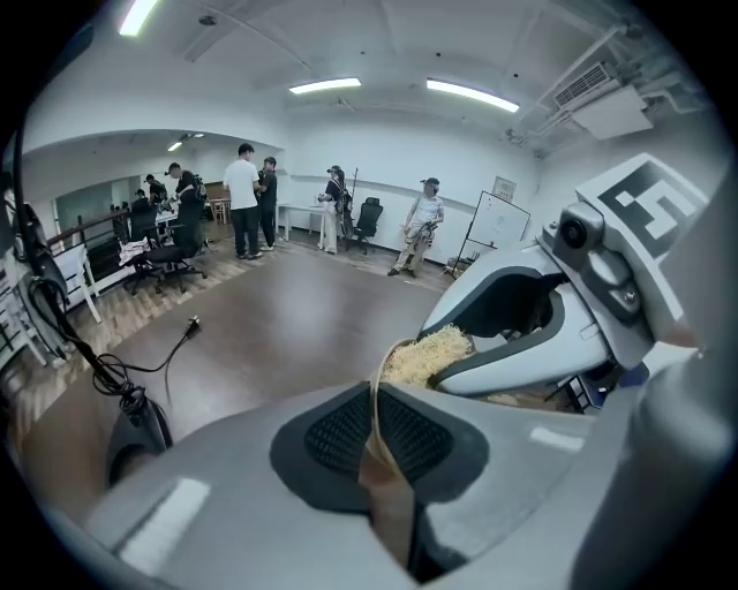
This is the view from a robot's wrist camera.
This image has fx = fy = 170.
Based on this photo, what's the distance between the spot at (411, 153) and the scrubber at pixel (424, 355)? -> about 3.97 m
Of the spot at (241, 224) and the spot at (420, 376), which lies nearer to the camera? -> the spot at (420, 376)
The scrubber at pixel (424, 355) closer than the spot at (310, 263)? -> yes
